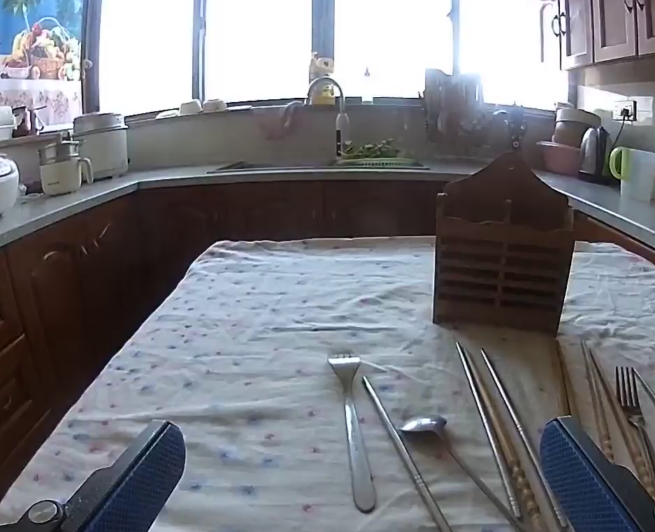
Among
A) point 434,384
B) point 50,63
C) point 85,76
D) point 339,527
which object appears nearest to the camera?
point 339,527

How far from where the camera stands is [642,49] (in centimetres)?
92.6

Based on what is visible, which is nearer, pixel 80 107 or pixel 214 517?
pixel 214 517

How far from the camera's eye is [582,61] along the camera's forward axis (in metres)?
1.318

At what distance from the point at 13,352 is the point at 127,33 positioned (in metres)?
1.931

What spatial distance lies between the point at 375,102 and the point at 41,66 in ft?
5.454

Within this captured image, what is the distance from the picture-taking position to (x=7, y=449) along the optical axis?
772 mm

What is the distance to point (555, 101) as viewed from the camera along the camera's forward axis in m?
1.905

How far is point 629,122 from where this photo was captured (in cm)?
142.3

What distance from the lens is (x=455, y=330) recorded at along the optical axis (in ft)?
1.425

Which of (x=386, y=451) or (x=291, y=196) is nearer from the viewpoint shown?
(x=386, y=451)

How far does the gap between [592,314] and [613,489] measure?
0.475 metres

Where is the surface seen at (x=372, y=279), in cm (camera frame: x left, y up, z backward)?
(-6.0, -1.9, -58.1)

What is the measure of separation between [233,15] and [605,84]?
187.9 centimetres

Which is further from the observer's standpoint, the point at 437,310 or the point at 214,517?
the point at 437,310

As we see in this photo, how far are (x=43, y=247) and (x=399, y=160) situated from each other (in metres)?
1.216

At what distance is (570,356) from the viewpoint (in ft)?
1.203

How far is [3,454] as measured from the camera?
2.477ft

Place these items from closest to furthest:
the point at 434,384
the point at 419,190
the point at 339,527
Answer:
1. the point at 339,527
2. the point at 434,384
3. the point at 419,190

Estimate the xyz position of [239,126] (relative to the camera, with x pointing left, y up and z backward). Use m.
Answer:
(0.422, 0.664, -1.948)

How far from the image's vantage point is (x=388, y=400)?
325mm

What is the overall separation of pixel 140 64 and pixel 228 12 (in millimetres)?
559

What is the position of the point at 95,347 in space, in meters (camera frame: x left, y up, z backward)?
(0.752, -0.246, -1.231)
